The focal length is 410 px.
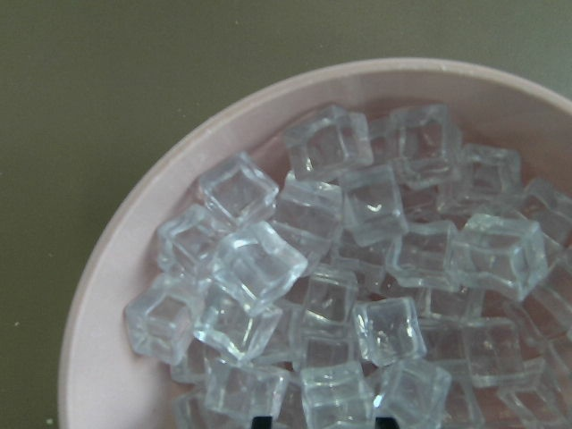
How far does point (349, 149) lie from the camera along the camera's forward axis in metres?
0.148

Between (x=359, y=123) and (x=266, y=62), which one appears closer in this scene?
(x=359, y=123)

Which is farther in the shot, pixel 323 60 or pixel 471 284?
pixel 323 60

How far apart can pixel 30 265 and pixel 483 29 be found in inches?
10.46

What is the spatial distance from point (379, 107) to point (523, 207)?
6.5 cm

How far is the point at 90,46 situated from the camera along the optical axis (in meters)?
0.210

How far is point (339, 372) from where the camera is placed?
16.7cm

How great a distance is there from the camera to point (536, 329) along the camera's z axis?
0.530 feet

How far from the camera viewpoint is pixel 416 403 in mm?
161

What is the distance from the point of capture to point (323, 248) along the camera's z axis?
161 mm

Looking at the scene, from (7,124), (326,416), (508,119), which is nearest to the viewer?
(508,119)

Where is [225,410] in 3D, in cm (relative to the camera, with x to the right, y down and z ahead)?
(-2.4, 7.8, 16.4)

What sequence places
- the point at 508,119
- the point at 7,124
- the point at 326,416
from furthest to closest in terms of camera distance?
the point at 7,124 > the point at 326,416 > the point at 508,119

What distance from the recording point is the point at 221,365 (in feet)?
0.539

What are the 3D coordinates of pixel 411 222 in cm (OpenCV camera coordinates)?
(4.9, 0.3, 16.2)

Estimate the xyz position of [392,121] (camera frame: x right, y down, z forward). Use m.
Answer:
(0.038, -0.033, 0.150)

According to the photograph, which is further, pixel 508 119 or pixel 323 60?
pixel 323 60

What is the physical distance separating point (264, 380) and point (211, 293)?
1.67 inches

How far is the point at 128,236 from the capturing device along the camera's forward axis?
131 mm

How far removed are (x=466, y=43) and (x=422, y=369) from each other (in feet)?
0.543

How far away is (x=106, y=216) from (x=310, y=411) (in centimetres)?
13.7

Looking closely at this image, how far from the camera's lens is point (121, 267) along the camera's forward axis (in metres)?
0.137

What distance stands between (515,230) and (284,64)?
135 mm
